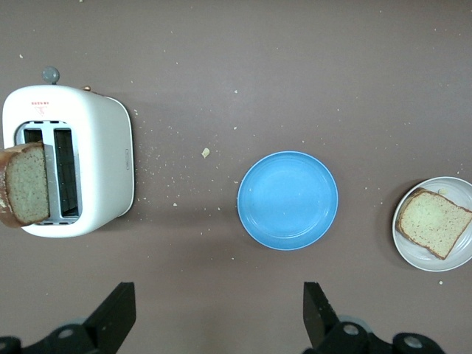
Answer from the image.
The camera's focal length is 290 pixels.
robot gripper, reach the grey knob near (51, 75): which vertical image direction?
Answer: up
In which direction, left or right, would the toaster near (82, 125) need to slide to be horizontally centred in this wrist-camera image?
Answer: right
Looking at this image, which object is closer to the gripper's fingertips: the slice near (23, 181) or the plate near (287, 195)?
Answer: the slice
